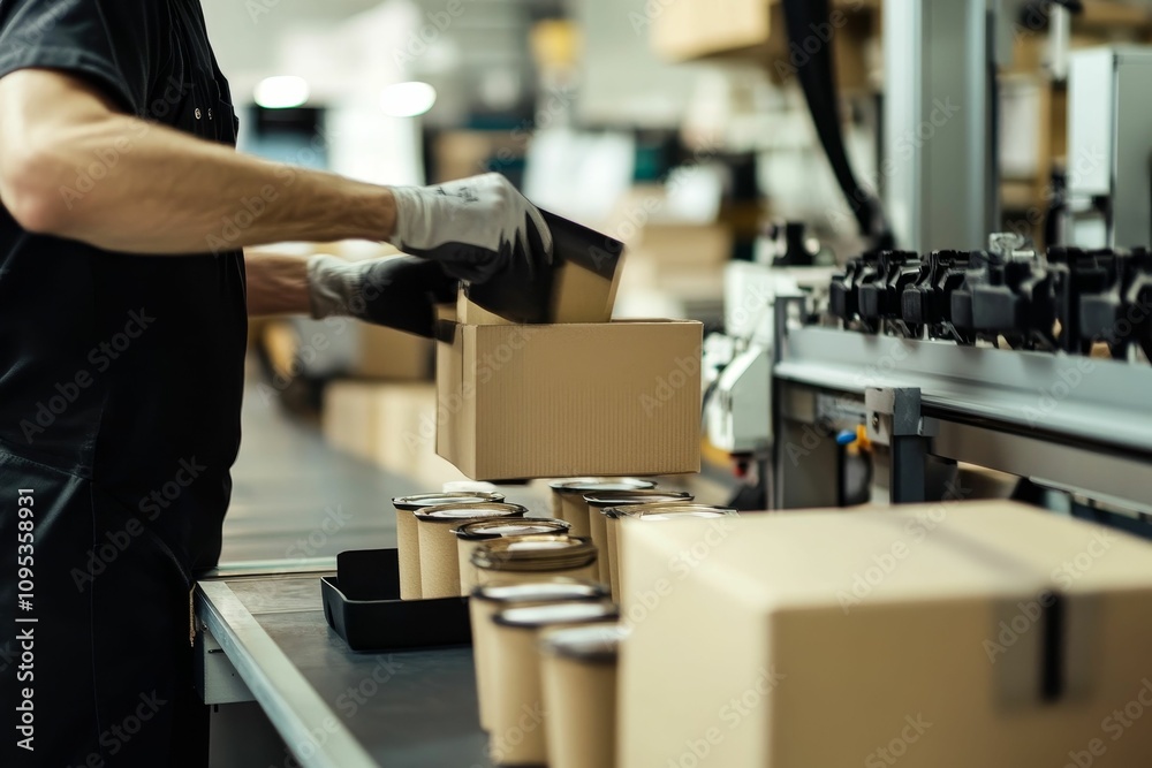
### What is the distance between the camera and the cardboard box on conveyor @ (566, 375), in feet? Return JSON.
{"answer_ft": 4.6}

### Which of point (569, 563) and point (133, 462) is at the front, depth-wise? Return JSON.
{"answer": "point (569, 563)"}

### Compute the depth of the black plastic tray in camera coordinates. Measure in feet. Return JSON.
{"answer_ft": 4.3}

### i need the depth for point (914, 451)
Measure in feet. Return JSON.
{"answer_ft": 4.6}

